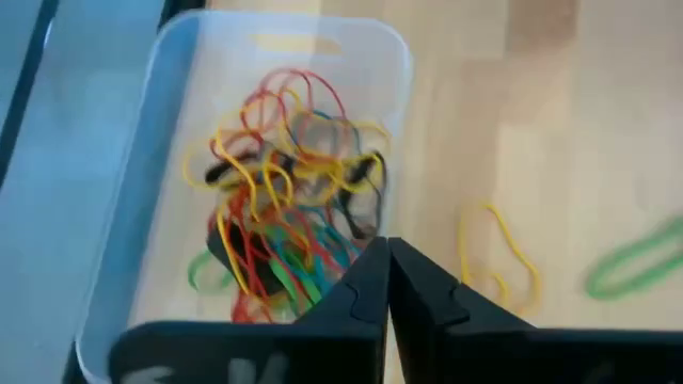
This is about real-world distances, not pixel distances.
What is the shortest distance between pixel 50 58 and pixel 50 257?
0.527 feet

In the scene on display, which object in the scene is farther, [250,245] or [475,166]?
[475,166]

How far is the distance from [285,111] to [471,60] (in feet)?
0.449

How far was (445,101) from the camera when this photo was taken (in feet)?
0.791

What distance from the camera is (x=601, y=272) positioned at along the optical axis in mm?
212

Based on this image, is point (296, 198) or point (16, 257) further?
point (16, 257)

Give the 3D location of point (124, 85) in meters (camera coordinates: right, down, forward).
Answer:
(-0.170, -0.085, 0.264)

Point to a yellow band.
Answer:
[499,254]

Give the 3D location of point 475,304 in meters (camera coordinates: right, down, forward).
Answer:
(0.025, 0.020, 0.065)

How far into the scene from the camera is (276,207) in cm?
21.7

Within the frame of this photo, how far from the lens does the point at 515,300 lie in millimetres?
214

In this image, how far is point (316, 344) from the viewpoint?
35 mm

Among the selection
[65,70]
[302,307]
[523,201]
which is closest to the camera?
[302,307]

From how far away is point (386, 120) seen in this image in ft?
0.794

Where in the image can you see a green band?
[634, 271]

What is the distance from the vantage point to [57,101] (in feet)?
0.879

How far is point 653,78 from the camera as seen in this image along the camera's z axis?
0.231 metres

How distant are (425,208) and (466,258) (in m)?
0.041

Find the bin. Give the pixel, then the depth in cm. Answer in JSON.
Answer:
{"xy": [129, 256], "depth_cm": 24.0}
